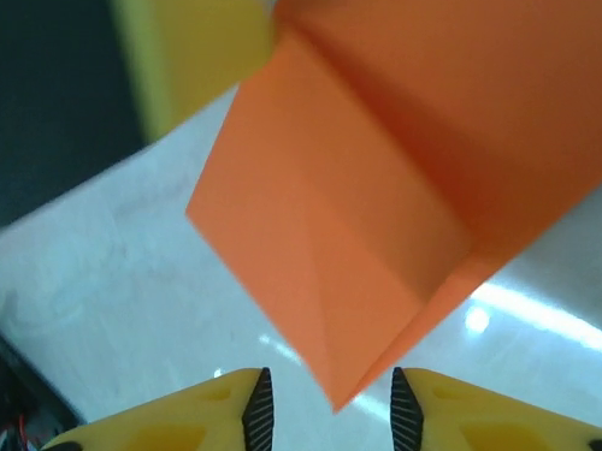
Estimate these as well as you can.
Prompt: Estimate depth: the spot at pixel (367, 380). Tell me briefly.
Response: Around 15.1cm.

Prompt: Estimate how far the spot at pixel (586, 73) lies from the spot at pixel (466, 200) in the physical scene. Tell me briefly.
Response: Roughly 3.7cm.

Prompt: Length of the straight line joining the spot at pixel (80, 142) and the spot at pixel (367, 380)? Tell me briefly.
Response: They're about 11.0cm apart.

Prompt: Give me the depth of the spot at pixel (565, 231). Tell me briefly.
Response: Depth: 10.1cm.

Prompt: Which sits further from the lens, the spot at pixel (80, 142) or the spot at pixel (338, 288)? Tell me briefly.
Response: the spot at pixel (338, 288)

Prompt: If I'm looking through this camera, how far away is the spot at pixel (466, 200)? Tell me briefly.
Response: That's 11.3cm.

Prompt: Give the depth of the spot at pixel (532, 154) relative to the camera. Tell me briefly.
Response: The spot at pixel (532, 154) sits about 10.1cm away.

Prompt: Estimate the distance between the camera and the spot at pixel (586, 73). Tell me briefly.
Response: Somewhere near 9.0cm.

